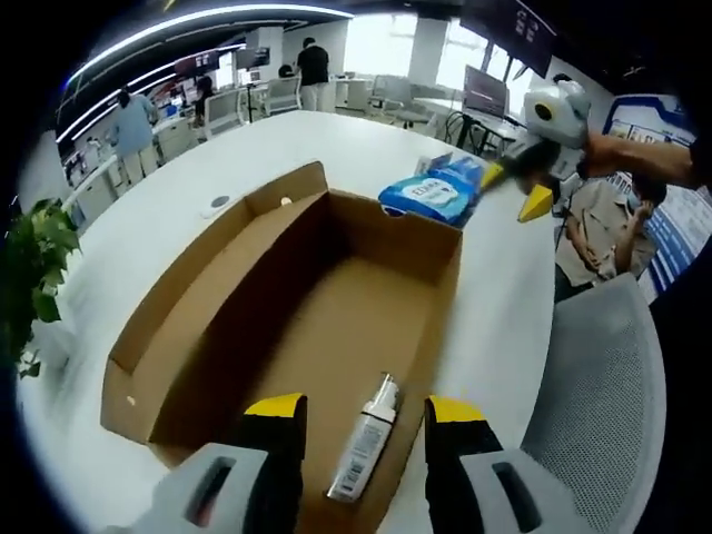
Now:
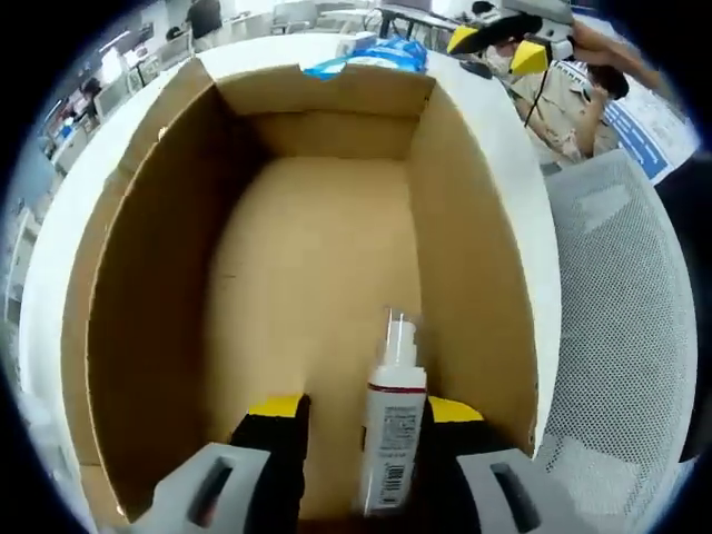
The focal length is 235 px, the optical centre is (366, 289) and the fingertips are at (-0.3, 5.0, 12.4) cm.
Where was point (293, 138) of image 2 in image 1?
[367, 245]
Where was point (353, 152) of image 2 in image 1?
[403, 269]
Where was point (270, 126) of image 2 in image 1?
[355, 231]
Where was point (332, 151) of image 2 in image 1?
[390, 264]
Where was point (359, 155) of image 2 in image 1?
[410, 272]
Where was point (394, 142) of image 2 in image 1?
[431, 270]
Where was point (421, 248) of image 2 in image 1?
[421, 345]
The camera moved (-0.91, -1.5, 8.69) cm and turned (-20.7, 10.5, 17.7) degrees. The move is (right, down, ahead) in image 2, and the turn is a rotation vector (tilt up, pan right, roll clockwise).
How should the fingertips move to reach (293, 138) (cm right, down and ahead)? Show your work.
In image 1: (367, 245)
Lens distortion: too large to triangulate
Depth by eye ≈ 14.9 cm
Right of the camera ≈ -5.7 cm
Down from the camera ≈ -11.8 cm
From the fingertips = (right, down, depth) − fingertips = (-5.7, -11.8, 14.9) − (-0.3, 5.0, 12.4) = (-5.4, -16.8, 2.5) cm
Between the fingers? no
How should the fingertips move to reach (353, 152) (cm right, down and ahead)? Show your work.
In image 1: (403, 269)
Lens distortion: too large to triangulate
Depth by eye ≈ 17.0 cm
Right of the camera ≈ -1.1 cm
Down from the camera ≈ -11.3 cm
From the fingertips = (right, down, depth) − fingertips = (-1.1, -11.3, 17.0) − (-0.3, 5.0, 12.4) = (-0.8, -16.3, 4.6) cm
Between the fingers? no
